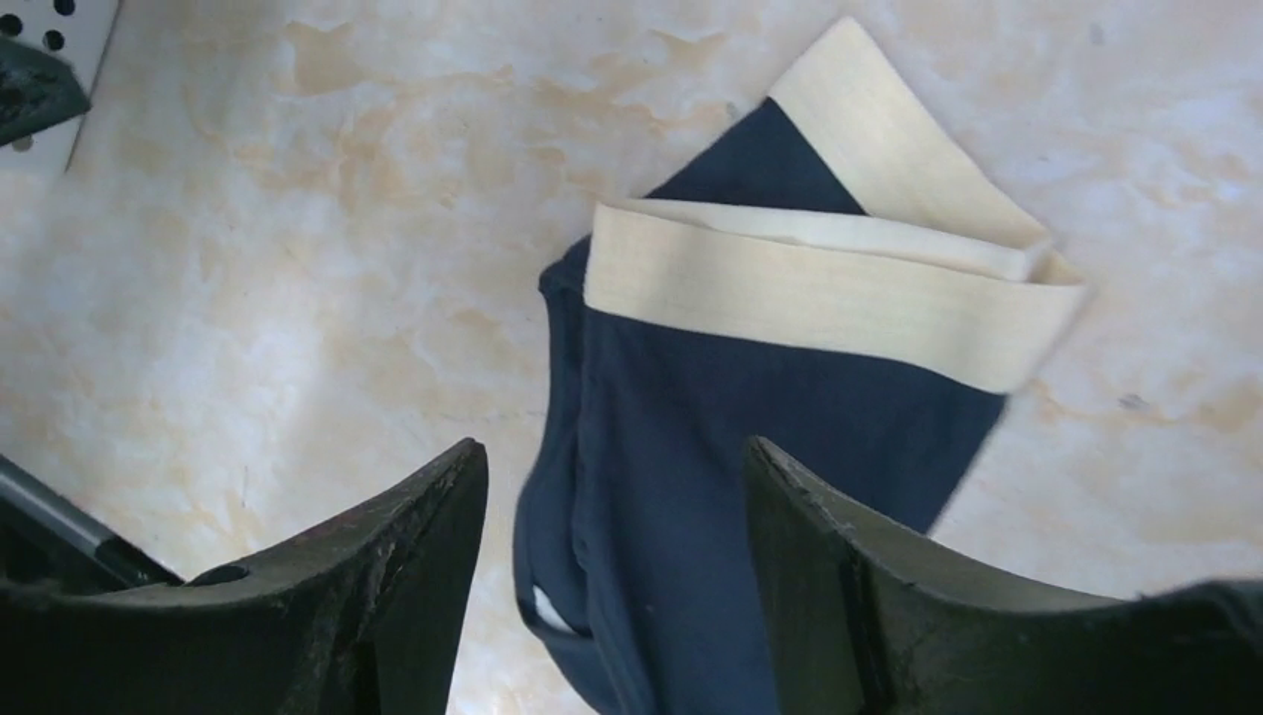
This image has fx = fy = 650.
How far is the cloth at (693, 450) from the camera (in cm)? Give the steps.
Physical size ≈ 23.6 cm
Opposite edges: (540, 635), (951, 141)
Apparent size = √((951 - 540)² + (635 - 141)²) = 643 px
Depth = focal length × physical size / apparent size = 650 × 23.6 / 643 = 23.9 cm
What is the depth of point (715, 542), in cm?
23.1
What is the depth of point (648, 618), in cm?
23.5
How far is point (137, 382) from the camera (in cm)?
29.4
